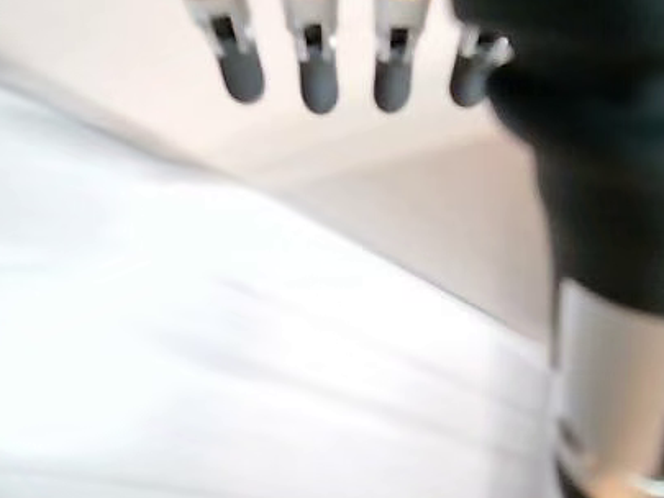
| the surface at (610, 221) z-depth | 3.3 inches |
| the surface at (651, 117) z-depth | 2.7 inches |
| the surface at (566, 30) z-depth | 2.7 inches |
